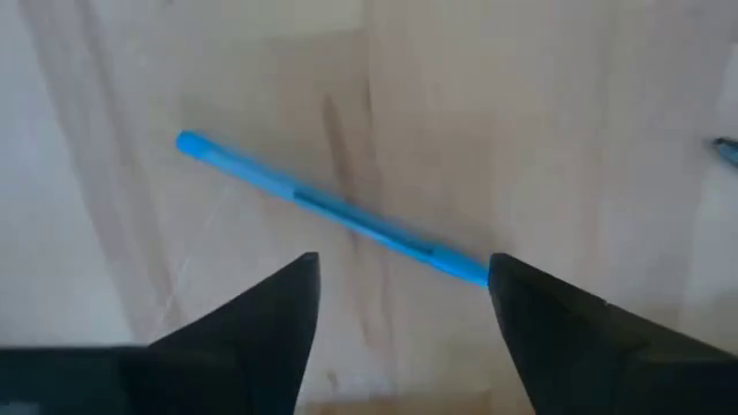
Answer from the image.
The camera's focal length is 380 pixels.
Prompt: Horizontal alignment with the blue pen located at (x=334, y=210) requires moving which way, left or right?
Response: Left

